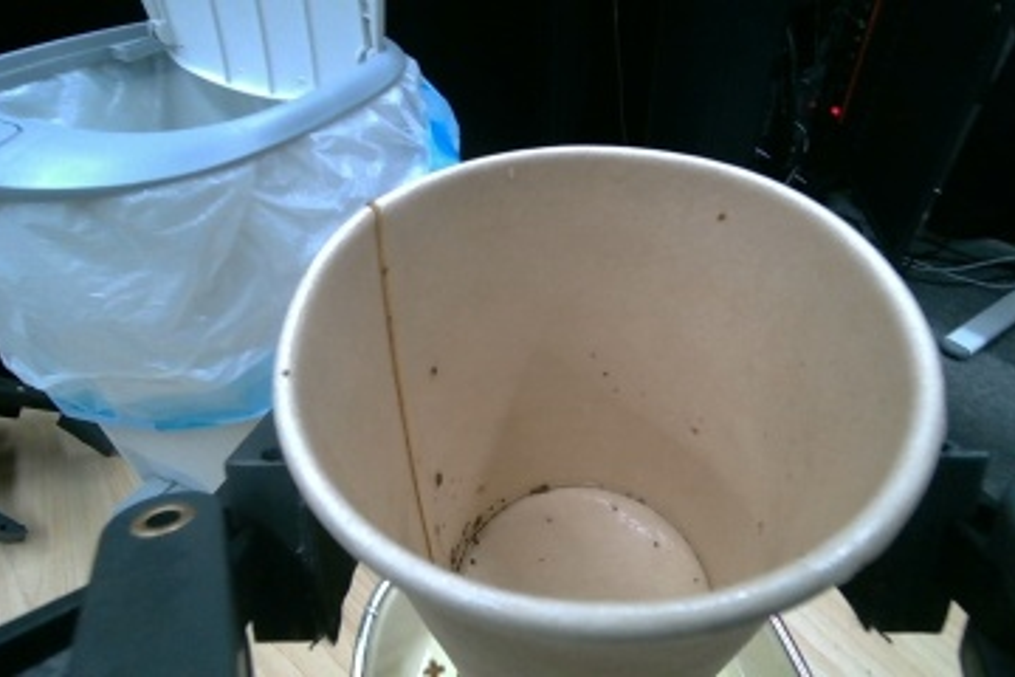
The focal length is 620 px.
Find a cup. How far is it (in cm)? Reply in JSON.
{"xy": [610, 382], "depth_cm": 11.8}
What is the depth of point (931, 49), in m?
1.41
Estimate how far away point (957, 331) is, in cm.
149.5
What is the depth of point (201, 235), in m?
0.22
